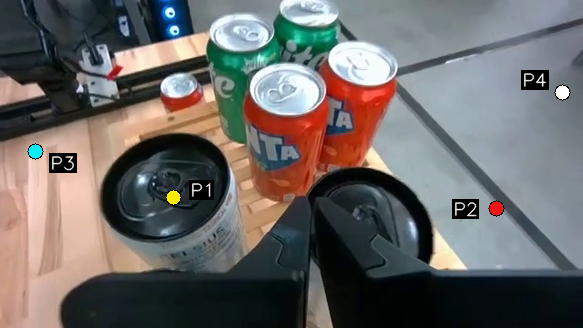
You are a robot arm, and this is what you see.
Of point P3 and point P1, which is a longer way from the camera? point P3
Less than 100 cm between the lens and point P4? no
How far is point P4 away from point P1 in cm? around 266.2 cm
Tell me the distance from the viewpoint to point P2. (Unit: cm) around 145.8 cm
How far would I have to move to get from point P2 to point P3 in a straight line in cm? around 177.5 cm
